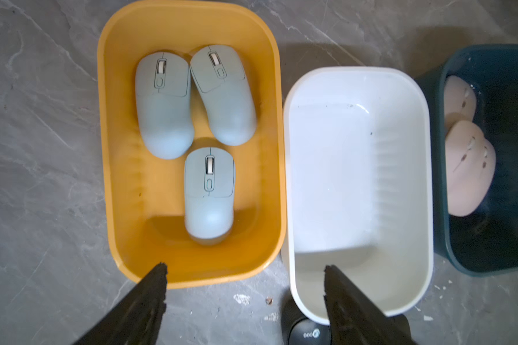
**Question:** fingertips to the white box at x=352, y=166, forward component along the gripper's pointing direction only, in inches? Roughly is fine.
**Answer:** 7

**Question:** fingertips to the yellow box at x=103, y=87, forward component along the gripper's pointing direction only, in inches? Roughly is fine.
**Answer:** 5

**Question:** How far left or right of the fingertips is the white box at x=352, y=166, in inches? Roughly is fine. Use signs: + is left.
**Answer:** -6

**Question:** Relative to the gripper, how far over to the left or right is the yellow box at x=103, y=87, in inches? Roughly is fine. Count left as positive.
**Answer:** +5

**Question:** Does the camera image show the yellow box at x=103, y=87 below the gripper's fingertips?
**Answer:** no

